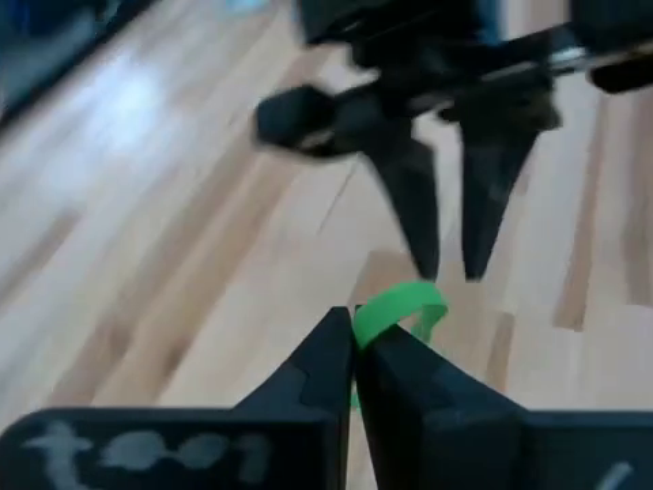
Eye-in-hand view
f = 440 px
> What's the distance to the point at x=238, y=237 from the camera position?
Roughly 34.2cm
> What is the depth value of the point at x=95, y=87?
Roughly 55.2cm
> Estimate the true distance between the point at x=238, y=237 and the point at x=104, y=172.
Roughly 19.1cm
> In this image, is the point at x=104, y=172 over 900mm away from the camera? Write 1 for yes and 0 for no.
0
